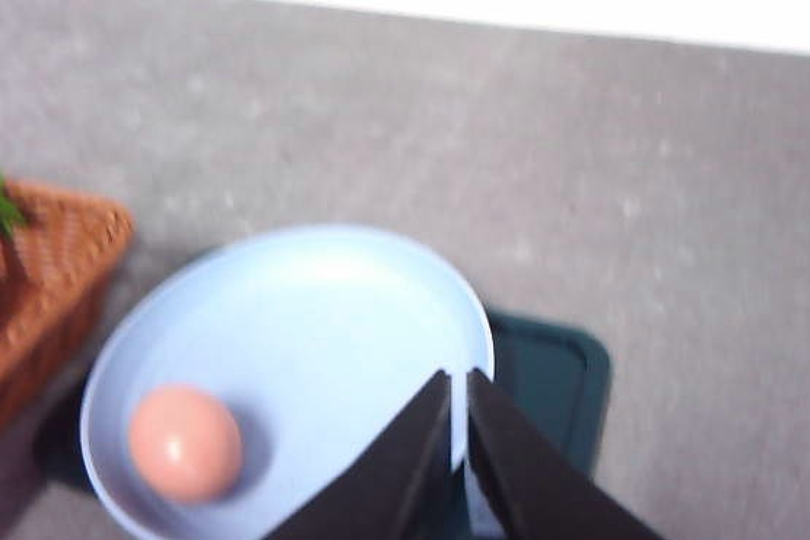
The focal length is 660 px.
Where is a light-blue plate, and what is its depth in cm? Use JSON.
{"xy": [313, 327], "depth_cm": 38.1}
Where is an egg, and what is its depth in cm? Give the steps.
Pixel: (186, 442)
Opposite edges: (185, 386), (185, 502)
Apparent size = 502 - 386 = 116 px
Actual size ≈ 5.1 cm
Distance = focal length × actual size / apparent size = 660 × 5.1 / 116 = 29.0 cm
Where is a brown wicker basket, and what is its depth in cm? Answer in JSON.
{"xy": [50, 311], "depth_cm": 32.2}
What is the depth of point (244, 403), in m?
0.345
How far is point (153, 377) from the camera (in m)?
0.353
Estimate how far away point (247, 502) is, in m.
0.305
